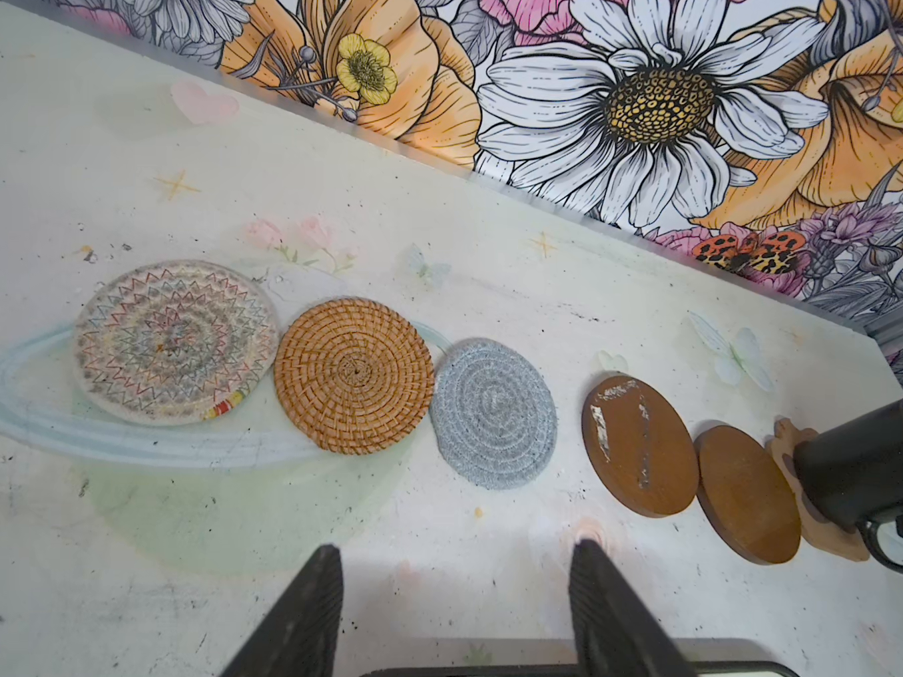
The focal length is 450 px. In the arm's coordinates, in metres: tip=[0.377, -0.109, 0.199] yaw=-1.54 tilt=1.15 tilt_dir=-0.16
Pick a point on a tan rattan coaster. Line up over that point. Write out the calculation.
Tan rattan coaster: pixel (353, 373)
Where the gripper would land: (315, 637)
Error right in the image ≈ -0.002 m
Error up in the image ≈ 0.140 m
Image right, in the arm's axes = (cos(yaw), sin(yaw)) = (cos(-1.54), sin(-1.54)) = (0.031, -1.000)
Image up, in the arm's axes = (-sin(yaw), cos(yaw)) = (1.000, 0.031)
Move = error right * image right + error up * image up = -0.002 * (0.031, -1.000) + 0.140 * (1.000, 0.031) = (0.140, 0.006) m
Goal = tip + move = (0.377, -0.109) + (0.140, 0.006) = (0.517, -0.103) m
Length of the move = sqrt(0.140^2 + 0.006^2) = 0.140 m
Lined up before moving (within 0.02 m)? 0.140 >= 0.02, so no
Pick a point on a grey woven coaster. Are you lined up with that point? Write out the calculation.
Grey woven coaster: pixel (493, 411)
Where the gripper would land: (315, 637)
Error right in the image ≈ 0.103 m
Error up in the image ≈ 0.132 m
Image right, in the arm's axes = (cos(yaw), sin(yaw)) = (cos(-1.54), sin(-1.54)) = (0.031, -1.000)
Image up, in the arm's axes = (-sin(yaw), cos(yaw)) = (1.000, 0.031)
Move = error right * image right + error up * image up = 0.103 * (0.031, -1.000) + 0.132 * (1.000, 0.031) = (0.135, -0.099) m
Goal = tip + move = (0.377, -0.109) + (0.135, -0.099) = (0.512, -0.208) m
Length of the move = sqrt(0.135^2 + (-0.099)^2) = 0.167 m
Lined up (within 0.02 m)? 0.167 >= 0.02, so no
